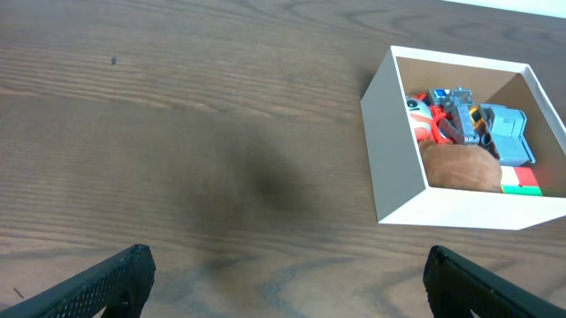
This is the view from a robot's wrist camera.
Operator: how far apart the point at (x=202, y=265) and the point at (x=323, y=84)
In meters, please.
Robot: 0.297
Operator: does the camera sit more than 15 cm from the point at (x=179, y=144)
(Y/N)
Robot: Y
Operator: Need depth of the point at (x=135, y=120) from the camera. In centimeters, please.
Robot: 35.6
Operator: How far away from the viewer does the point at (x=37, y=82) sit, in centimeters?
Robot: 36.4
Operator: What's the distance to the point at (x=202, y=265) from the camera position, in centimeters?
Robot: 28.8
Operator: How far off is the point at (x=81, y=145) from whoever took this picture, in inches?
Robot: 13.0
